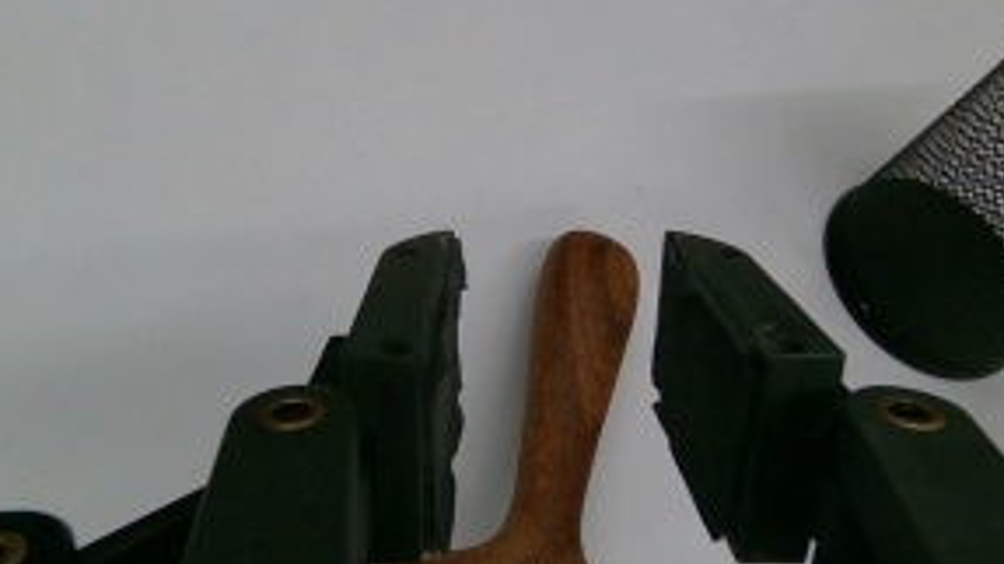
The span of the handle from edge to edge is 2.2 cm.
